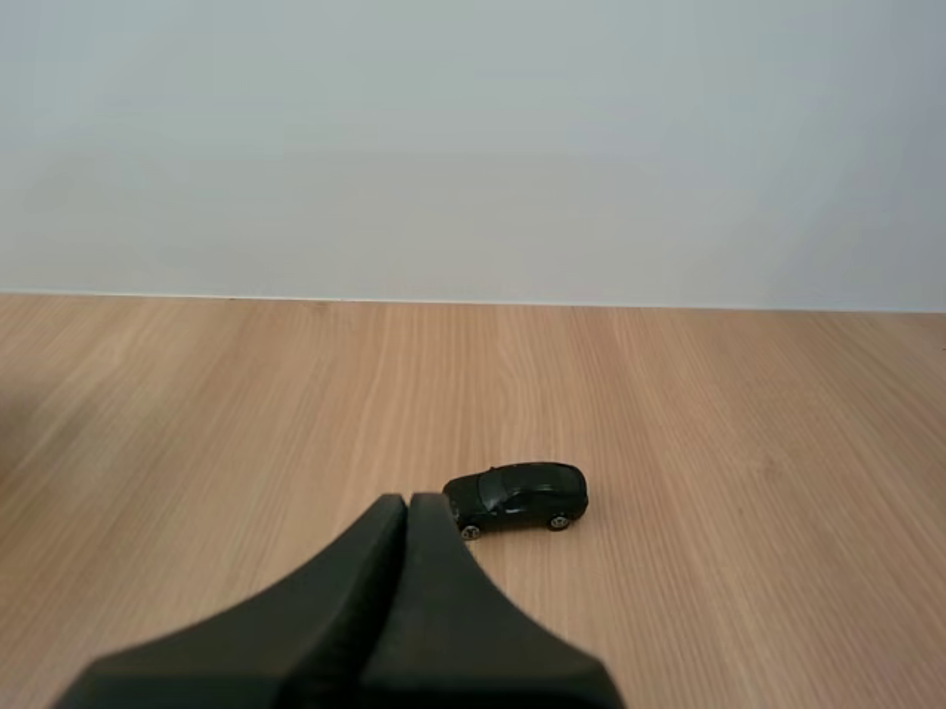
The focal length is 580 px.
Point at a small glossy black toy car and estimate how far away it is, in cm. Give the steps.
Pixel: (523, 494)
Edge pixels: (512, 466), (519, 523)
Span in pixels = sqrt((519 - 512)^2 + (523 - 466)^2) = 57 px
Actual span: about 2.6 cm
Distance from the camera = focal length * actual span / span in pixels = 580 * 2.6 / 57 = 26.5 cm
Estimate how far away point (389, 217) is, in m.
0.390
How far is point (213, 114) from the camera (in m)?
0.350
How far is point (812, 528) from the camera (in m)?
0.268
